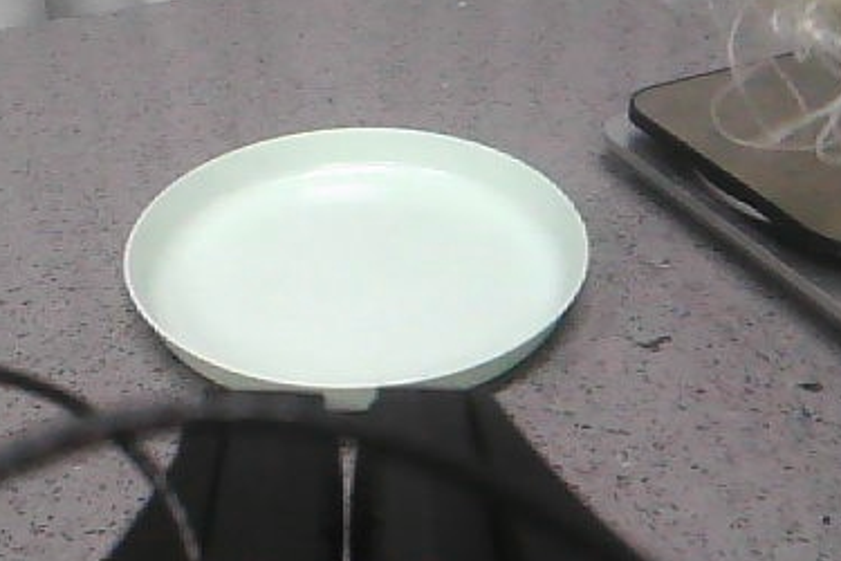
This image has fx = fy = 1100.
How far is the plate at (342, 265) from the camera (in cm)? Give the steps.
True size ≈ 17.8 cm
Edges: (136, 303), (582, 225)
Size in the image = √((582 − 136)² + (303 − 225)²) = 453 px
Depth = focal length × true size ÷ size in the image = 1100 × 17.8 ÷ 453 = 43.2 cm
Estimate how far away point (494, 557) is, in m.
0.089
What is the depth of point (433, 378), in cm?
37.2
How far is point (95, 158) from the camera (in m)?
0.550
